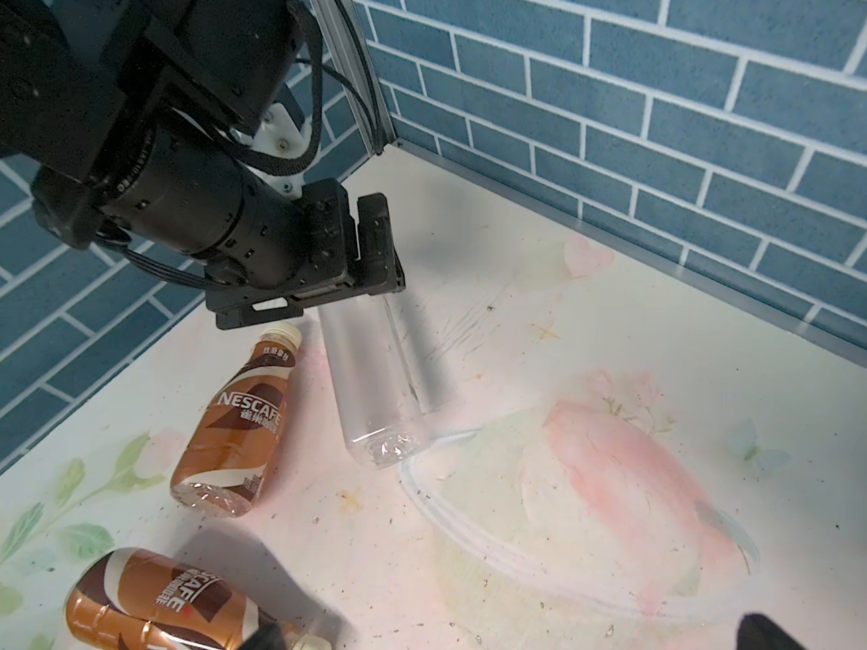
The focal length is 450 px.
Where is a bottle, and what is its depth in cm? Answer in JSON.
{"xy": [216, 480], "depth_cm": 32.6}
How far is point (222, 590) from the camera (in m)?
0.311
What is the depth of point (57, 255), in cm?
41.8
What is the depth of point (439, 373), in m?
0.421
